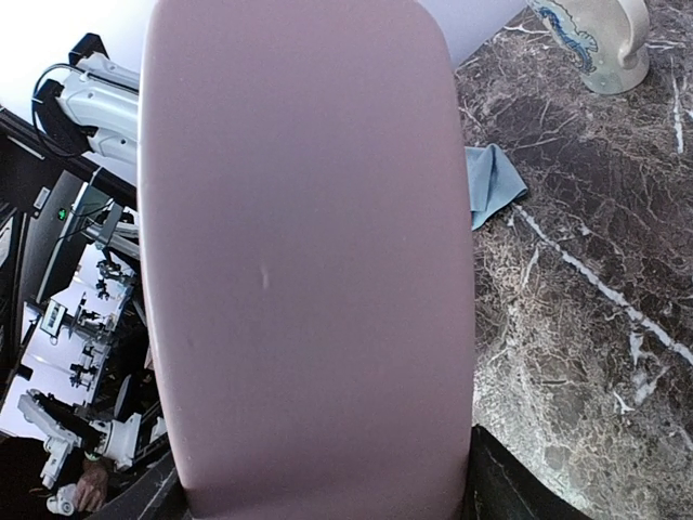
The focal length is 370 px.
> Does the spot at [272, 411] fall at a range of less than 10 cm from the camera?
Yes
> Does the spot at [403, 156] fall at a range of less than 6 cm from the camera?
No
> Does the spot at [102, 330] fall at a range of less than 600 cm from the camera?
Yes
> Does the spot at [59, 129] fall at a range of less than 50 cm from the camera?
Yes
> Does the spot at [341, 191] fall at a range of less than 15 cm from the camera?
Yes
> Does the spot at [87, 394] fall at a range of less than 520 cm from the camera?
Yes
